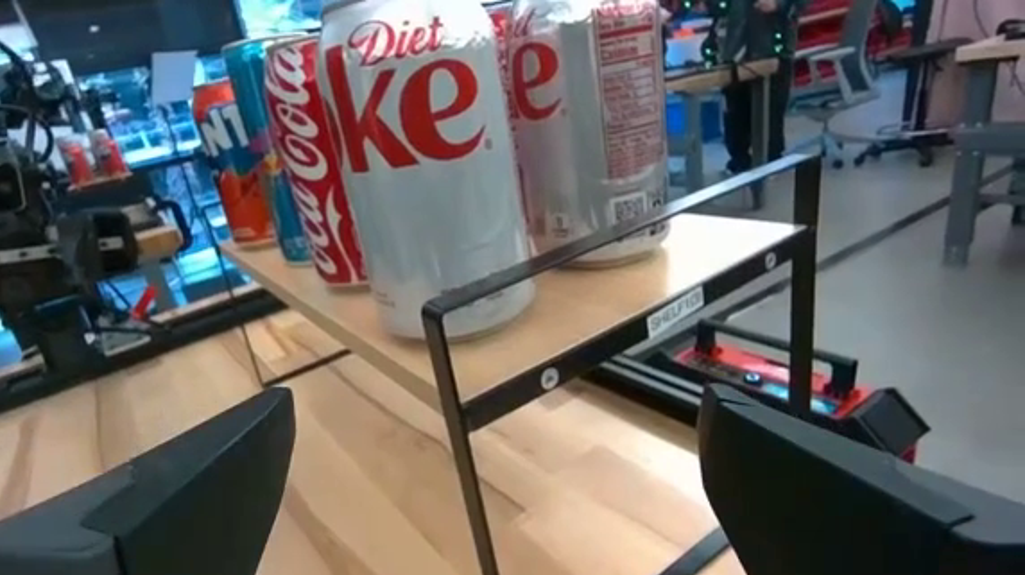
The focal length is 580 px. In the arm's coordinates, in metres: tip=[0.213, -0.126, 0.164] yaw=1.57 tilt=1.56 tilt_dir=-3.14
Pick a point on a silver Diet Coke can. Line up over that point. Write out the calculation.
Silver Diet Coke can: pixel (425, 162)
Going straight down, the gripper lands: below the picture
Error right in the picture ≈ -0.013 m
Error up in the picture ≈ 0.117 m
Picture right, in the arm's axes = (cos(yaw), sin(yaw)) = (cos(1.57), sin(1.57)) = (0.001, 1.000)
Picture up, in the arm's axes = (-sin(yaw), cos(yaw)) = (-1.000, 0.001)
Move = error right · picture right + error up · picture up = -0.013 · (0.001, 1.000) + 0.117 · (-1.000, 0.001) = (-0.117, -0.013) m
Goal = tip + move = (0.213, -0.126) + (-0.117, -0.013) = (0.096, -0.139) m
Length of the move = √((-0.117)² + (-0.013)²) = 0.118 m
Lined up before moving (within 0.02 m)? 0.118 ≥ 0.02, so no
